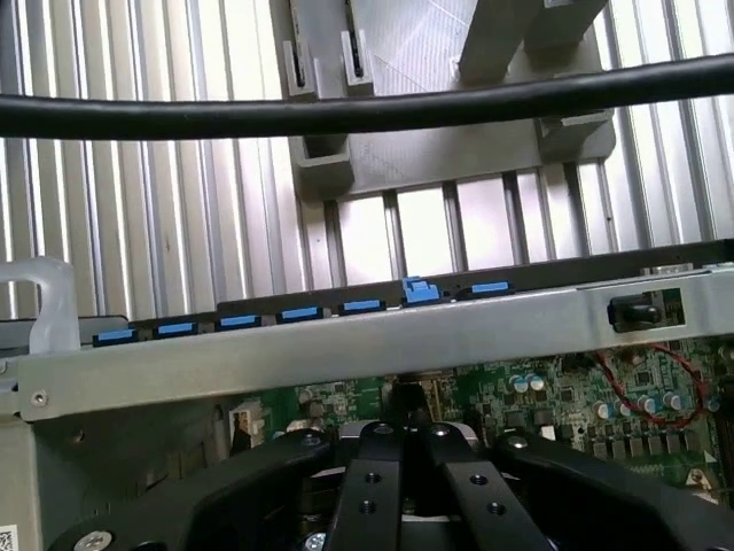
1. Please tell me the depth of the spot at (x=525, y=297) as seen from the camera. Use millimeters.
approximately 119mm
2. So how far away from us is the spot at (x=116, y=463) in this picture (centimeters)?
approximately 16.1cm
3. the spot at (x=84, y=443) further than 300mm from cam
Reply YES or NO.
NO
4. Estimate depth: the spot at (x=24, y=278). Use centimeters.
approximately 16.3cm
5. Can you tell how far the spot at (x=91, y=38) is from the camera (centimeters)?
approximately 30.9cm
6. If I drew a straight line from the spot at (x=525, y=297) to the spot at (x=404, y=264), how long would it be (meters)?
approximately 0.174m
